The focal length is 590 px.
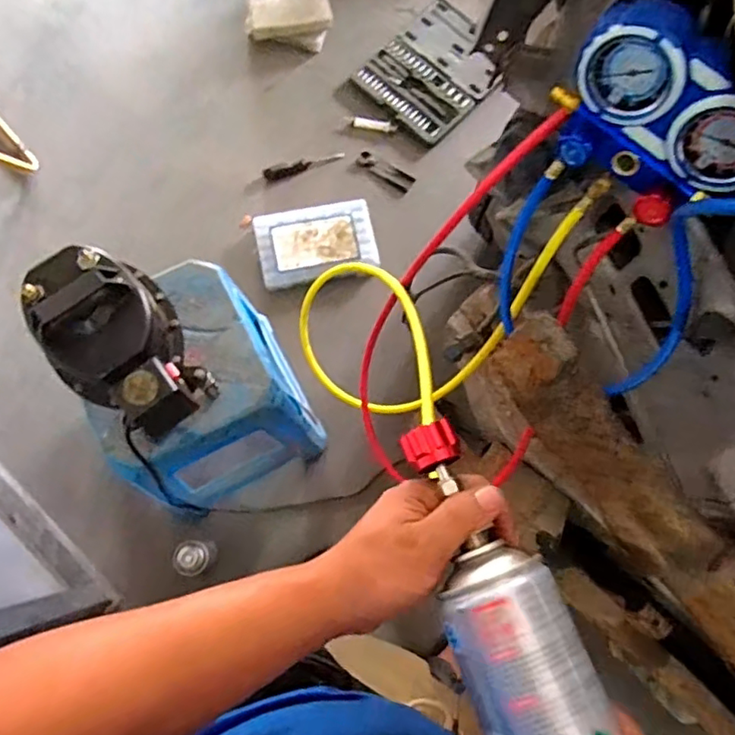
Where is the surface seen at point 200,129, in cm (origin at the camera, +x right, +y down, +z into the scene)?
(-43.1, -61.5, 153.7)

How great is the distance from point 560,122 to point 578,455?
312mm

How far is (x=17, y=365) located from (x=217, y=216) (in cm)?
58.8

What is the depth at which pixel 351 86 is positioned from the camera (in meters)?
1.613

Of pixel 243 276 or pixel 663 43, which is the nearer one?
pixel 663 43

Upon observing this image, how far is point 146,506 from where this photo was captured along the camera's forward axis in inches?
53.66

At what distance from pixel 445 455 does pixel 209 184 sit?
1345mm

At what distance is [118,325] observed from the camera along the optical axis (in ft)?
2.200

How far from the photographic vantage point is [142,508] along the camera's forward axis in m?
1.359

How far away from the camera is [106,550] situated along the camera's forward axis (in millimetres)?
1326

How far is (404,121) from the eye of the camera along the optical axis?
5.176 ft

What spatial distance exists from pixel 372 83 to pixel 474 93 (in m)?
0.279

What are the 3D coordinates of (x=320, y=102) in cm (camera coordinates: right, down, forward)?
(-12.5, -71.3, 159.6)

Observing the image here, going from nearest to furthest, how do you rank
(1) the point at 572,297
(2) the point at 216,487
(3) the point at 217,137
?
(1) the point at 572,297 → (2) the point at 216,487 → (3) the point at 217,137

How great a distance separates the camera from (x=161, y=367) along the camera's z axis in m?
0.692

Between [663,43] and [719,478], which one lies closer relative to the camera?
[663,43]

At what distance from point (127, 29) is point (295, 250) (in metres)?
0.838

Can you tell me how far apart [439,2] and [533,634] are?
181.7cm

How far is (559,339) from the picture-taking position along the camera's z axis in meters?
0.570

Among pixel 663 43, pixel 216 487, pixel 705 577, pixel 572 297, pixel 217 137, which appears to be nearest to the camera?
pixel 663 43

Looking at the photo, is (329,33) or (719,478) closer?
(719,478)

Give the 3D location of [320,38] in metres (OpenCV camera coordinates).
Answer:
(-0.132, -0.912, 1.648)

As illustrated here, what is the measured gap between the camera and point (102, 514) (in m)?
1.322
